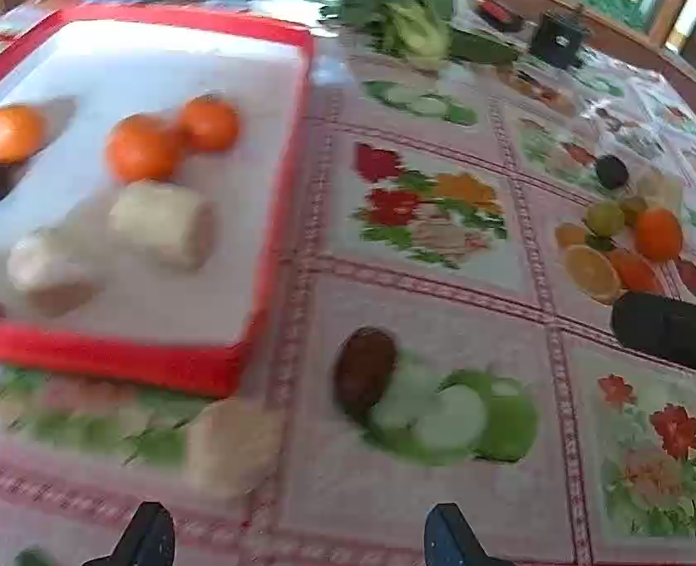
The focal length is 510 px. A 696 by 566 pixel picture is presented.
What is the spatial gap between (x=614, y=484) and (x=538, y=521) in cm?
4.8

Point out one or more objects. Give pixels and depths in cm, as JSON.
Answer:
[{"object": "floral tablecloth", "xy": [472, 315], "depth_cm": 22.7}, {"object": "red tray", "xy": [32, 340], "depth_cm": 13.8}]

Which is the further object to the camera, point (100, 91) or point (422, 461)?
point (100, 91)

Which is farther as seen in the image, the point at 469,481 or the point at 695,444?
the point at 695,444

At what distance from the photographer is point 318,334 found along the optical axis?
20.0cm

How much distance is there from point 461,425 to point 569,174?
246 mm

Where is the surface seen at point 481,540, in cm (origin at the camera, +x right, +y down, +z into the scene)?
(4.8, 8.6, 15.6)

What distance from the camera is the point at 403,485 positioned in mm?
164

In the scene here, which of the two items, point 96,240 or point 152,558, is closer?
point 152,558

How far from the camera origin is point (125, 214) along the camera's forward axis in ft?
0.610

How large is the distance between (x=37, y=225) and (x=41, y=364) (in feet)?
0.268

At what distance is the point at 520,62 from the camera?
508mm

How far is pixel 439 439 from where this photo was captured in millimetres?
181

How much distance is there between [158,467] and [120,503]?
18 millimetres

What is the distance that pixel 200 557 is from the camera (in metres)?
0.130

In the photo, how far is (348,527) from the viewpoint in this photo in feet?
0.489

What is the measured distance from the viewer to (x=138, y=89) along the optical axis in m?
0.293

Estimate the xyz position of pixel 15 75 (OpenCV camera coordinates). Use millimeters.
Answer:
(-219, -155, 279)
